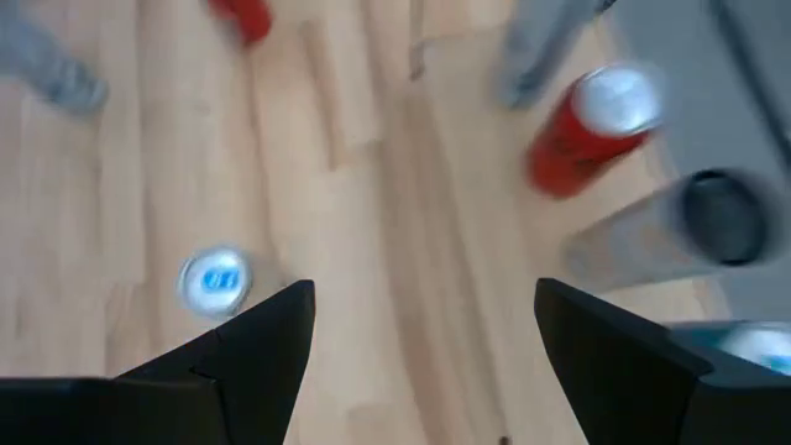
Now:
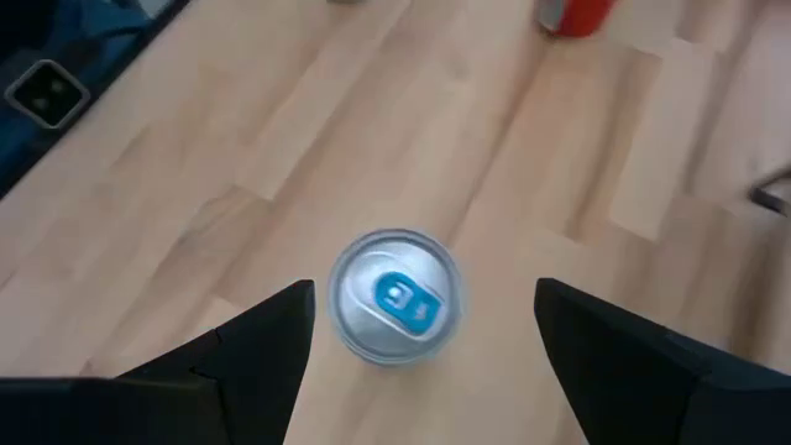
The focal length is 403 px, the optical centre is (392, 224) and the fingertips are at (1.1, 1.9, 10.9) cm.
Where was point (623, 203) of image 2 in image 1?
[351, 123]
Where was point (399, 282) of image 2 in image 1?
[215, 271]
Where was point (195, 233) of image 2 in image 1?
[113, 331]
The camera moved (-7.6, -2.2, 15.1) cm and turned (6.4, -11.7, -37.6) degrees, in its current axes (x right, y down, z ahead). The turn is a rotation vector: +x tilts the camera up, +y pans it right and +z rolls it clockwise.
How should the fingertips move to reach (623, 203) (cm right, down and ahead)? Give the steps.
Match in image 1: (351, 123)
Lens distortion: small
Without the rotation = (351, 123) rotated by (-6.4, 11.7, 37.6) degrees = (483, 188)
Shift in x = 483 - 623 = -140 px
Pixels from centre = 483 - 392 = 91 px
Depth = (focal length × move right - pixels from centre × move ahead) / shift = (403 × (-7.6) - 91 × 15.1) / (-140) = (-3062.8 - 1374.1) / (-140) = -4436.9 / (-140) = 31.7 cm
Right of the camera ≈ 18.4 cm
Down from the camera ≈ -1.7 cm
From the fingertips = (right, down, depth) - fingertips = (18.4, -1.7, 31.7) - (1.1, 1.9, 10.9) = (17.3, -3.6, 20.8) cm
Between the fingers? no
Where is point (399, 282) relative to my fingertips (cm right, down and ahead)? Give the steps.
Match in image 1: (215, 271)
Lens distortion: small
Without the rotation = (215, 271) rotated by (-6.4, 11.7, 37.6) degrees = (294, 223)
Shift in x = 294 - 399 = -105 px
Pixels from centre = 294 - 392 = -98 px
Depth = (focal length × move right - pixels from centre × move ahead) / shift = (403 × (-7.6) - (-98) × 15.1) / (-105) = (-3062.8 - (-1479.8)) / (-105) = -1583 / (-105) = 15.1 cm
Right of the camera = (x - centre x) × depth / focal length = (399 - 392) × 15.1 / 403 = 0.3 cm
Down from the camera = (y - centre y) × depth / focal length = (282 - 224) × 15.1 / 403 = 2.2 cm
From the fingertips = (right, down, depth) - fingertips = (0.3, 2.2, 15.1) - (1.1, 1.9, 10.9) = (-0.8, 0.3, 4.2) cm
Between the fingers? no
